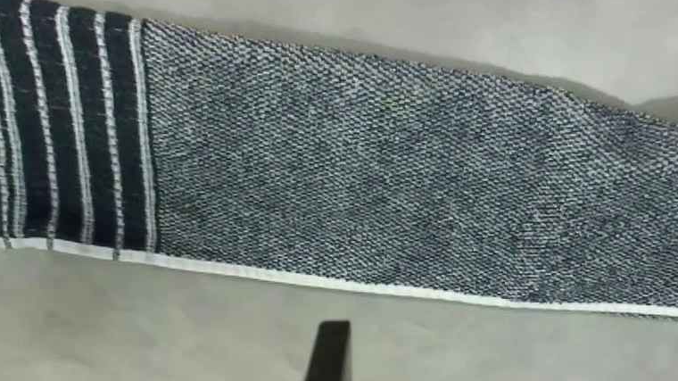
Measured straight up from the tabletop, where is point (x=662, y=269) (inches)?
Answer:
0.7
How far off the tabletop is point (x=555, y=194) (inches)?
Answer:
0.7
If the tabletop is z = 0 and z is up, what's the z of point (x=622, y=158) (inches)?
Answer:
0.8
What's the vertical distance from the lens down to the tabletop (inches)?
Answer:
14.9
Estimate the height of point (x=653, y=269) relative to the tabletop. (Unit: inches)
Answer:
0.7
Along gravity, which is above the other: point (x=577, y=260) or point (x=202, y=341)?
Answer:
point (x=577, y=260)
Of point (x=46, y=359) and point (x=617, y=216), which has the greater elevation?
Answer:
point (x=617, y=216)
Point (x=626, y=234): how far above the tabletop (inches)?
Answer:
0.8
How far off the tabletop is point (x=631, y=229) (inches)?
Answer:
0.8
